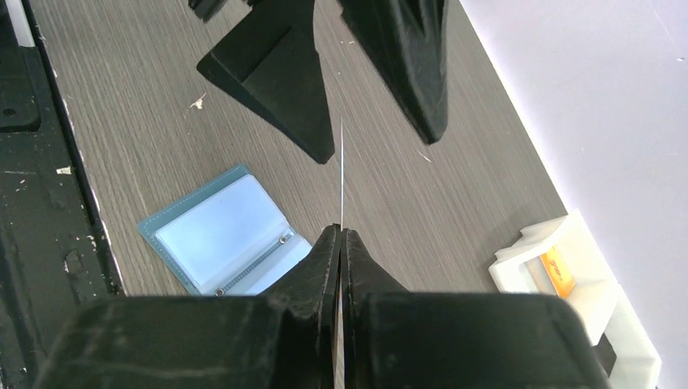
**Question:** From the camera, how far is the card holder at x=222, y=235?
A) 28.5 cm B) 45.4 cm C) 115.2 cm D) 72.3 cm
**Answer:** A

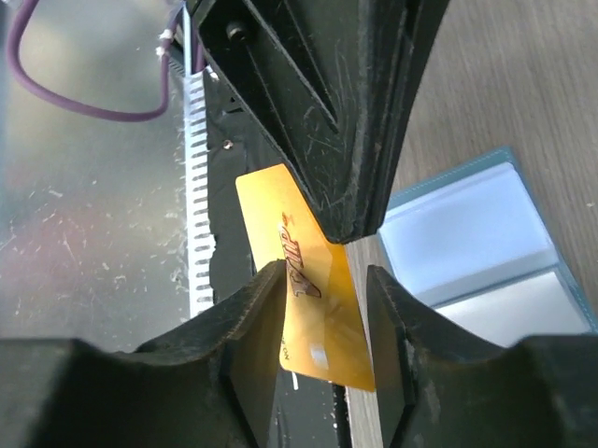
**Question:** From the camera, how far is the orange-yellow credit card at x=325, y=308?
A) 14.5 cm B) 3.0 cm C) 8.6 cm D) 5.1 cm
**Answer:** A

